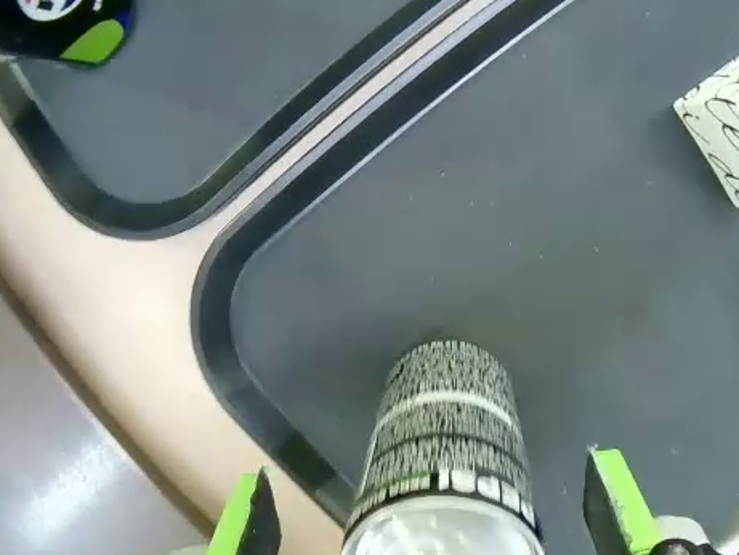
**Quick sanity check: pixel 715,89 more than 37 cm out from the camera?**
No

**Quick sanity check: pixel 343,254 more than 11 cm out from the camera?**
Yes

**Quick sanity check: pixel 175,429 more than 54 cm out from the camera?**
No

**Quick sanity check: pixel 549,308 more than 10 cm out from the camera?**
Yes

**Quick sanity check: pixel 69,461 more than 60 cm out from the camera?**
No

